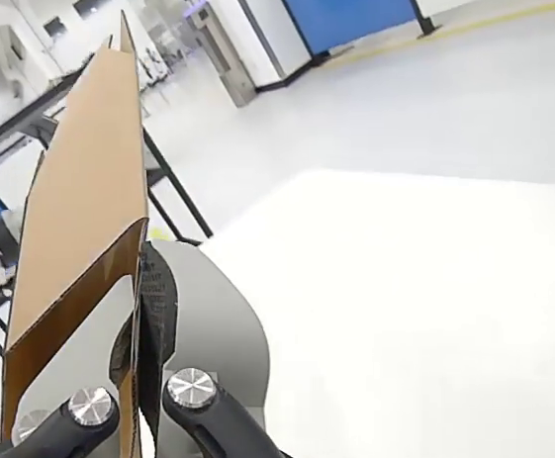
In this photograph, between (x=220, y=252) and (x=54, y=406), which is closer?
(x=54, y=406)

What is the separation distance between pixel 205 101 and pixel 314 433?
5.044 metres

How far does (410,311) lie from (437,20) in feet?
13.336

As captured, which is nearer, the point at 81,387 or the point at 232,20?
the point at 81,387

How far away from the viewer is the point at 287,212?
2.482 ft

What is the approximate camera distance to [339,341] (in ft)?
1.486

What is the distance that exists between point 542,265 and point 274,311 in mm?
257

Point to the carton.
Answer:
(81, 203)

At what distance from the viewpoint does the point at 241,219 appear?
0.838m

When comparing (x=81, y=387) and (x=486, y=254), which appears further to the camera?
(x=486, y=254)

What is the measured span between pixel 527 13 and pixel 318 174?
3064 millimetres

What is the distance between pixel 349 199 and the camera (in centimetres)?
69.2

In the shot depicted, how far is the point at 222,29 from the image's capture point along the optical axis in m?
4.515

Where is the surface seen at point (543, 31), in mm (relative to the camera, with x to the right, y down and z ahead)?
(1410, -1062, 2891)

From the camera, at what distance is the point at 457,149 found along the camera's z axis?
2.267 meters

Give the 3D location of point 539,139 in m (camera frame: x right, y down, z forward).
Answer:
(0.970, -0.333, 2.022)

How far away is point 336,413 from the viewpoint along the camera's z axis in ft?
1.257

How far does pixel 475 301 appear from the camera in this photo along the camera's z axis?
42.2 centimetres
